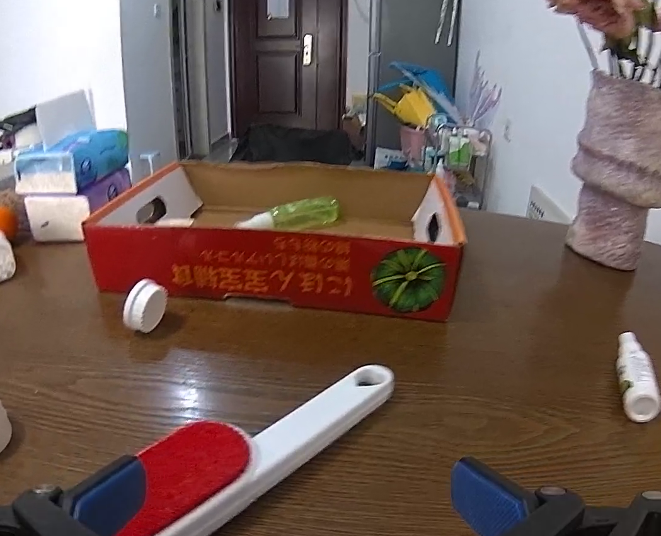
| deeper of the green bottle and point [199, 41] | Point [199, 41] |
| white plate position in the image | No white plate in this image |
| red box pixel | [274, 274] |
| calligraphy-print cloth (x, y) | Not in view |
